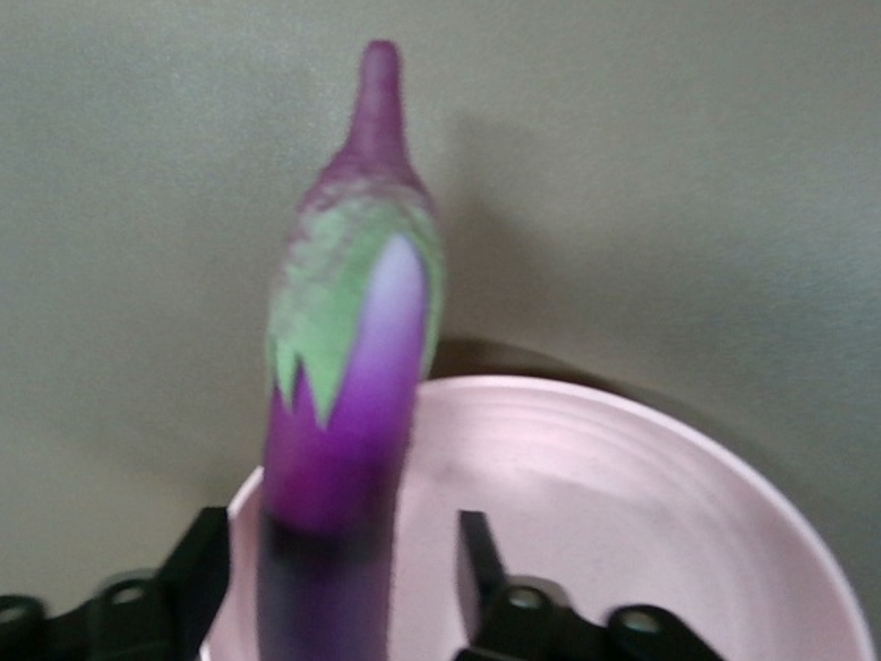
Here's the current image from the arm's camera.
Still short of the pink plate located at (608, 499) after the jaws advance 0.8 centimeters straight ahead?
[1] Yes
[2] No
[1]
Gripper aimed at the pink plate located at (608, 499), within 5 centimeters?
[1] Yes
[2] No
[2]
